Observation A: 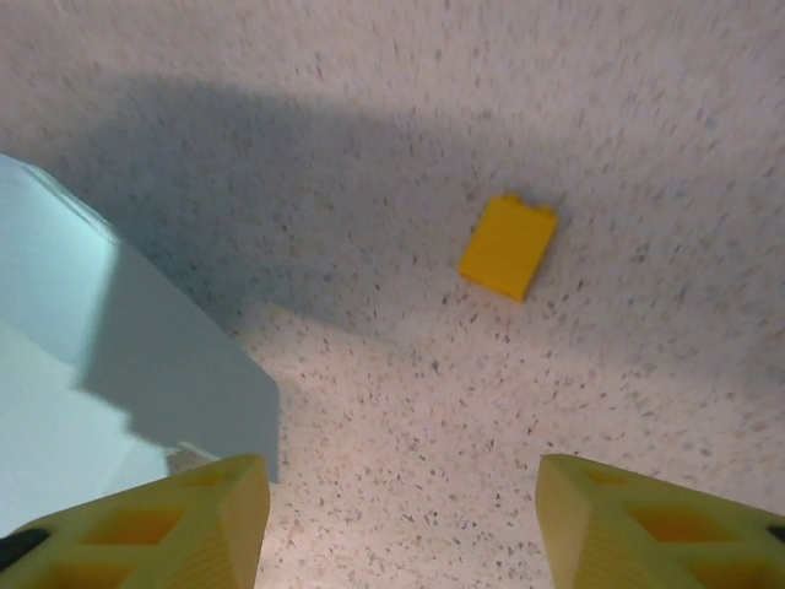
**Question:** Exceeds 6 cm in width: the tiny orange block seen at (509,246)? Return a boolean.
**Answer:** false

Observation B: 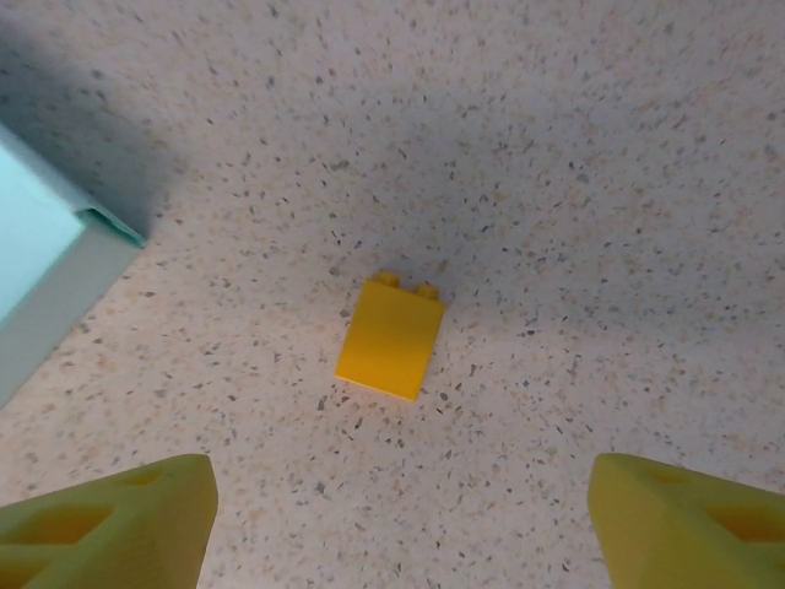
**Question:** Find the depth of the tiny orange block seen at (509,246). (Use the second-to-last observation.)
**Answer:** 21.1 cm

